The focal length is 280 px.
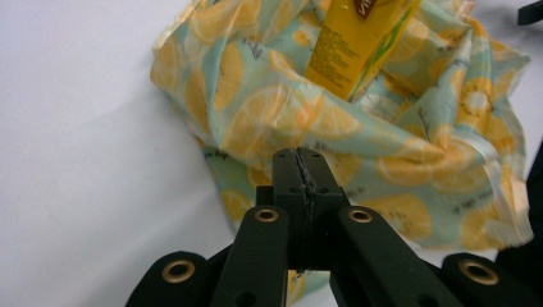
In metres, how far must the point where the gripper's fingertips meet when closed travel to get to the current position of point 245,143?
0.04

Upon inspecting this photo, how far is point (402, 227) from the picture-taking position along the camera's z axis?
6.49 inches

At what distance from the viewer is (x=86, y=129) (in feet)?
0.62

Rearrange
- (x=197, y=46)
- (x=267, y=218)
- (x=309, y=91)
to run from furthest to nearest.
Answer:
(x=197, y=46), (x=309, y=91), (x=267, y=218)

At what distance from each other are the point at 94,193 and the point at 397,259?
0.569 ft

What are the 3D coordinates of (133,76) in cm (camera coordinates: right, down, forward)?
(-11.2, -6.3, 22.5)

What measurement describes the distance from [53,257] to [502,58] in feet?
1.10

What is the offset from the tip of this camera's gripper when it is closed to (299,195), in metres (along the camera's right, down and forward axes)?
(-0.002, 0.004, -0.033)

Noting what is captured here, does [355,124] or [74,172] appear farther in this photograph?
[74,172]

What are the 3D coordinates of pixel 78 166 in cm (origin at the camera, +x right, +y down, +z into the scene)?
(-12.2, 0.8, 17.5)

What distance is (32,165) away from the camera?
0.17 metres

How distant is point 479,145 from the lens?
141mm

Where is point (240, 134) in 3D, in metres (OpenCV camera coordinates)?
(-0.016, -0.009, 0.138)

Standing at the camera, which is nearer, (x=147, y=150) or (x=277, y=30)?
(x=147, y=150)

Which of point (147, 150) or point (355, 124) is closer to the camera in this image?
point (355, 124)

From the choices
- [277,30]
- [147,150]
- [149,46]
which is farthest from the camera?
[149,46]

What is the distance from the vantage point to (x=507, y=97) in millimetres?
208

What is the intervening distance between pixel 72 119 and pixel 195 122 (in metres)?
0.09

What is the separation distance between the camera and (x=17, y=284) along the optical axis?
0.447ft

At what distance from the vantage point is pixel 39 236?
0.15 meters

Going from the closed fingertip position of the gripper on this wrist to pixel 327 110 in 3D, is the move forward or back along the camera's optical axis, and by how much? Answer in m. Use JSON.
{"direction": "forward", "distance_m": 0.018}

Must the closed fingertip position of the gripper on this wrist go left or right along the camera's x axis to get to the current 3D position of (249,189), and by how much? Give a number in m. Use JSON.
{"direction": "left", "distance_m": 0.024}

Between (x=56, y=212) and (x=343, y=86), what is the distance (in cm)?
20.3

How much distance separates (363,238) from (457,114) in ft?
0.45

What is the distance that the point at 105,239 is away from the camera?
155 millimetres

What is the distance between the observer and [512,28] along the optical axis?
40.6cm

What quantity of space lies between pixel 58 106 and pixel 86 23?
3.92 inches
